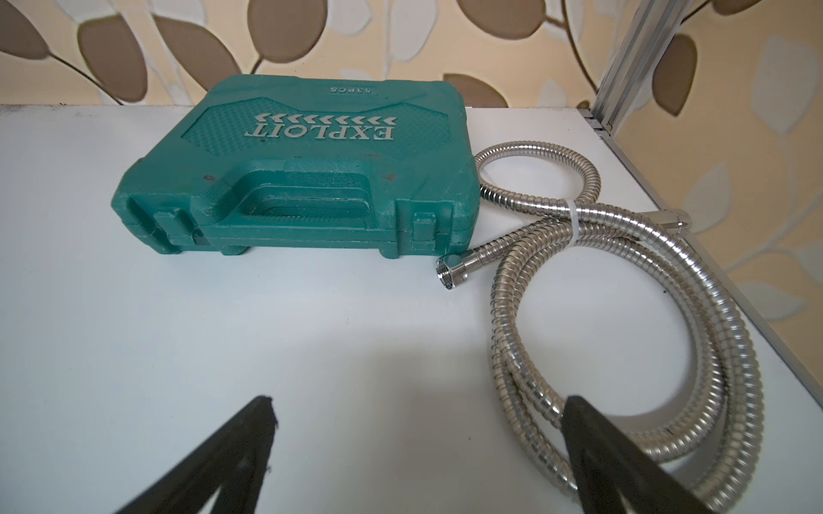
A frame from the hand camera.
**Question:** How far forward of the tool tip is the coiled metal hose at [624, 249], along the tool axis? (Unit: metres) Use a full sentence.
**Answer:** To be level with the coiled metal hose at [624, 249], the gripper must still advance 0.149 m.

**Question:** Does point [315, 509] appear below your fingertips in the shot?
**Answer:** Yes.

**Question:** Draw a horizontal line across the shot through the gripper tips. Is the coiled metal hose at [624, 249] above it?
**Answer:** Yes.

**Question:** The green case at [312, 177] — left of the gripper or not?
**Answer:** Yes.

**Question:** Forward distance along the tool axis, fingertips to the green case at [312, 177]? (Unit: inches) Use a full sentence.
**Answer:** The along-axis distance from the fingertips to the green case at [312, 177] works out to 6.1 in.

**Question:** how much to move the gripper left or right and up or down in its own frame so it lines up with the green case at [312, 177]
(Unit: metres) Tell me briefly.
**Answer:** It's 0.079 m to the left and 0.039 m up.

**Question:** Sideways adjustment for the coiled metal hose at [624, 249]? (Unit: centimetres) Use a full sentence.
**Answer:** To line the gripper up with the coiled metal hose at [624, 249], it needs to move 16.8 cm to the right.

